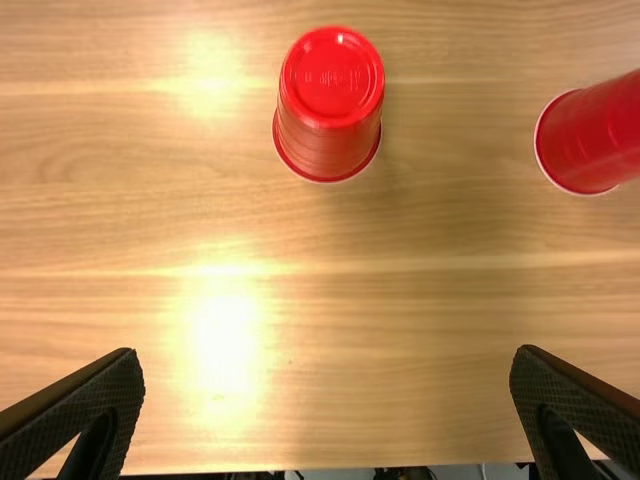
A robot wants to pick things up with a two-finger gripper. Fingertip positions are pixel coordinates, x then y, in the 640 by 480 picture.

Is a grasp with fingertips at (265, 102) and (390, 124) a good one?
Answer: Yes

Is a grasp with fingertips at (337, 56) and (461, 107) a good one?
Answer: No

